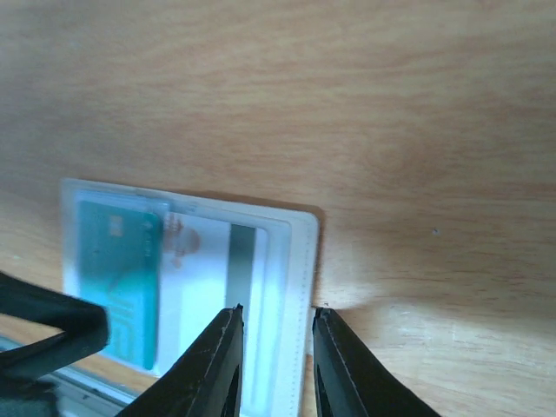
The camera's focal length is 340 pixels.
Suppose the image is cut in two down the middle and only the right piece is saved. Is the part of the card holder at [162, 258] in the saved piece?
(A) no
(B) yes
(A)
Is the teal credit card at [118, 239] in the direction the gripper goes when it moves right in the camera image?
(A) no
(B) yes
(A)
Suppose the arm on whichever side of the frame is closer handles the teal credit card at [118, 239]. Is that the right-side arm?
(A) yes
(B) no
(B)
